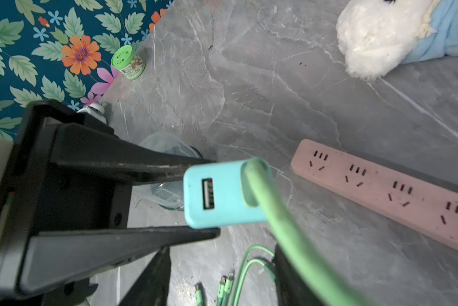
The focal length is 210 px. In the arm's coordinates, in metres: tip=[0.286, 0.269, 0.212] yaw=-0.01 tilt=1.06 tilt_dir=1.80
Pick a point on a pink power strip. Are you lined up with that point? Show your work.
Pink power strip: pixel (455, 219)
Going straight down, the gripper lands at: (280, 269)
Offset right in the image ≈ 0.168 m
Offset up in the image ≈ 0.036 m
Image right, in the arm's axes = (cos(yaw), sin(yaw)) = (cos(-0.01), sin(-0.01)) = (1.000, -0.010)
Image up, in the arm's axes = (-sin(yaw), cos(yaw)) = (0.010, 1.000)
Move = offset right × image right + offset up × image up = 0.168 × (1.000, -0.010) + 0.036 × (0.010, 1.000) = (0.168, 0.034) m
Target = tip + move = (0.286, 0.269) + (0.168, 0.034) = (0.454, 0.303) m
Length of the move = √(0.168² + 0.034²) = 0.171 m
Lined up (within 0.02 m)? 0.171 ≥ 0.02, so no
